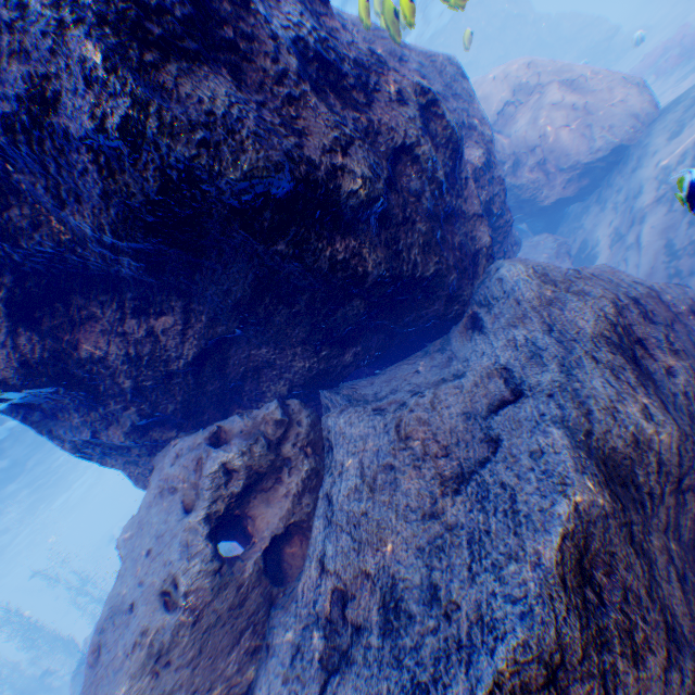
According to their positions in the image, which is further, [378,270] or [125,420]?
[125,420]

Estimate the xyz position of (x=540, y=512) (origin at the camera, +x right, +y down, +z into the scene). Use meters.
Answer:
(1.34, 1.14, 2.42)

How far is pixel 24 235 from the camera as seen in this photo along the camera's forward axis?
8.96ft

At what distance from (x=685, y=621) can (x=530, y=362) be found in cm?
215

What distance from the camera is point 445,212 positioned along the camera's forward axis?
14.1 feet

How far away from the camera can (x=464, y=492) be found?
300cm

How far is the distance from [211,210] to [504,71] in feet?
45.6

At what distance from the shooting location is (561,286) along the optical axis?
4141 millimetres

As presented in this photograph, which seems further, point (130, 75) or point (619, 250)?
point (619, 250)

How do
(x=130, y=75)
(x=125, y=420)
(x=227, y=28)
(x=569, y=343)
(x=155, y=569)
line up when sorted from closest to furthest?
(x=130, y=75) → (x=227, y=28) → (x=569, y=343) → (x=155, y=569) → (x=125, y=420)

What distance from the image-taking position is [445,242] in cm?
436

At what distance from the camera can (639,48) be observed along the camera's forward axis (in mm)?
24078

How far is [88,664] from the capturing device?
3.73 m

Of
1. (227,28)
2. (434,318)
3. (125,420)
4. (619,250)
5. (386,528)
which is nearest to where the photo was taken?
(227,28)

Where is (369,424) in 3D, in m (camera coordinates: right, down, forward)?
(0.27, 0.92, 4.18)

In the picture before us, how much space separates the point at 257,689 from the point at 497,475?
3.07 meters

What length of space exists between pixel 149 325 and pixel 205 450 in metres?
1.58

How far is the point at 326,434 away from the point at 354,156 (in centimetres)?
314

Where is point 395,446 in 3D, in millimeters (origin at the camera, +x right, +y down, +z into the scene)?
(524, 1078, 3770)

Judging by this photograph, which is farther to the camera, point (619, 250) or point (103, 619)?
point (619, 250)

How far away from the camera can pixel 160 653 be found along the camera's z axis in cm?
344

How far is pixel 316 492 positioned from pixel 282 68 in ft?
14.0

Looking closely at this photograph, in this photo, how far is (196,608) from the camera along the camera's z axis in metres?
3.46
